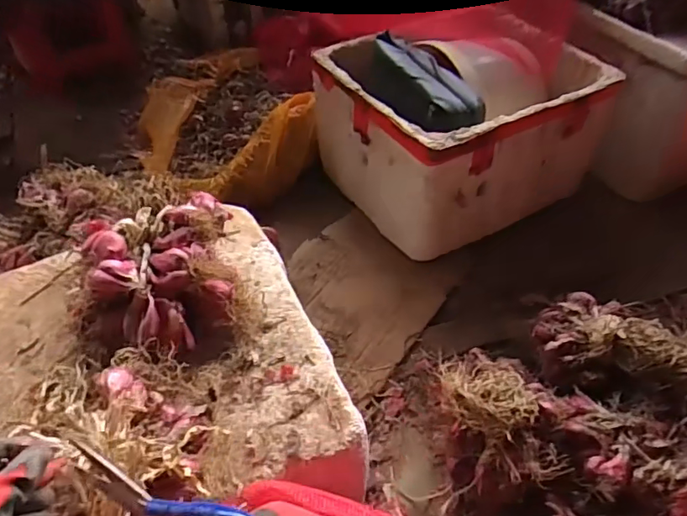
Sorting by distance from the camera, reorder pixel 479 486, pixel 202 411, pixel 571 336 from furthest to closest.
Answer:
pixel 571 336, pixel 479 486, pixel 202 411

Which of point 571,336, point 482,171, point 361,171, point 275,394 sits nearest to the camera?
point 275,394

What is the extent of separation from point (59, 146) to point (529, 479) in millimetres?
1386

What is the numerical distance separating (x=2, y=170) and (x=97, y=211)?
0.74 meters

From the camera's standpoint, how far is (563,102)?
97.2cm

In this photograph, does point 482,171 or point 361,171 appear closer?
point 482,171

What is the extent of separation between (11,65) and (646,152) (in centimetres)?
182.4

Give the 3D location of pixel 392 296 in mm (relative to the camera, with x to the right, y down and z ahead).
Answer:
(96, 74, 1045)

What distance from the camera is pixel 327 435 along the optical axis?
562mm

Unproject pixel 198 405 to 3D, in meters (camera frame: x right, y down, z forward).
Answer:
(-0.138, 0.141, 0.512)

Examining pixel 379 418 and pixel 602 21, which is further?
pixel 602 21

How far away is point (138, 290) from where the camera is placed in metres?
0.58

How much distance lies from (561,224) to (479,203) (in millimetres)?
305

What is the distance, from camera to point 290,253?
1.13 m

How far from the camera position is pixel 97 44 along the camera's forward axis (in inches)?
59.50

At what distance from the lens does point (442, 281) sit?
108.5cm

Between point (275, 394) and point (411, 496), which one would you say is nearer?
point (275, 394)

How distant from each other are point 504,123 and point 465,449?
0.53 metres

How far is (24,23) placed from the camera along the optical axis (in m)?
1.40

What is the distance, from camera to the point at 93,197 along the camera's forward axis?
0.92 metres

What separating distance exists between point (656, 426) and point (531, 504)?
253 mm

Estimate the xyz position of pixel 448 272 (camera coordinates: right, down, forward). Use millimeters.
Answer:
(217, 30, 1106)

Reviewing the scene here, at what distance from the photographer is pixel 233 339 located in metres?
0.62
